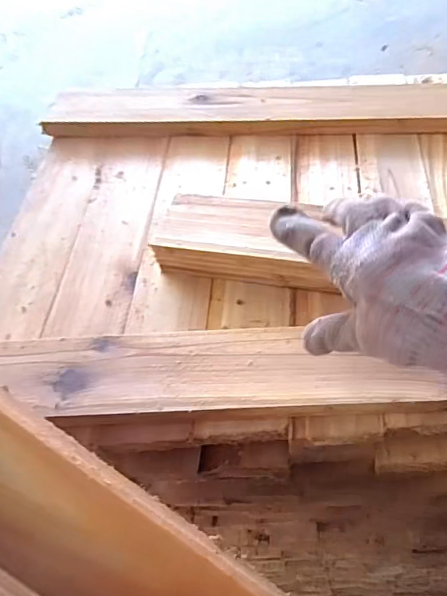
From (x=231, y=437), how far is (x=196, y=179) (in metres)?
0.307

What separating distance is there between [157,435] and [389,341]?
19.4 cm

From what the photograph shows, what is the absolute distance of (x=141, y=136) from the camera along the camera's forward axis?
0.607 metres

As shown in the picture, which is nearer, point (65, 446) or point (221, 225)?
point (65, 446)

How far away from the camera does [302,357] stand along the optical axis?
35.0 centimetres

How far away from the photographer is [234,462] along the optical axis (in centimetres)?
37.0

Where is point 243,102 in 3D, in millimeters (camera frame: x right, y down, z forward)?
(32, -227, 597)

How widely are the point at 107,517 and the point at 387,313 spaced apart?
0.189m

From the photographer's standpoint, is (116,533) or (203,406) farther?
(203,406)

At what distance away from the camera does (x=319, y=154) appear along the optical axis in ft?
1.768

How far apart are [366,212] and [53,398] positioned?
0.262 metres

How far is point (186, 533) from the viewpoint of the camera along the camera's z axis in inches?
10.11

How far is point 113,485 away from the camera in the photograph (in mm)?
263

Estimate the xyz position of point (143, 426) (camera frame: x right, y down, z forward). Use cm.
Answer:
(-5.6, 9.8, 36.0)

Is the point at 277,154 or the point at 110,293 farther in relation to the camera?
the point at 277,154

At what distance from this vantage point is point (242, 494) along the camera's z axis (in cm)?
42.5

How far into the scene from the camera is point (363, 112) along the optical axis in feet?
1.784

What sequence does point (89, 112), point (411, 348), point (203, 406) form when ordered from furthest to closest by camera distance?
point (89, 112) > point (203, 406) > point (411, 348)

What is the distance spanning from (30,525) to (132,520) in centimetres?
5.1

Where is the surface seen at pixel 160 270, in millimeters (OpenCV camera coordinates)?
(-53, -22, 469)

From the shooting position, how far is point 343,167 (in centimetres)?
51.9

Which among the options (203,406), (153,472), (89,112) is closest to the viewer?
(203,406)

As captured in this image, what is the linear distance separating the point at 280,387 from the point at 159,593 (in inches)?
6.01
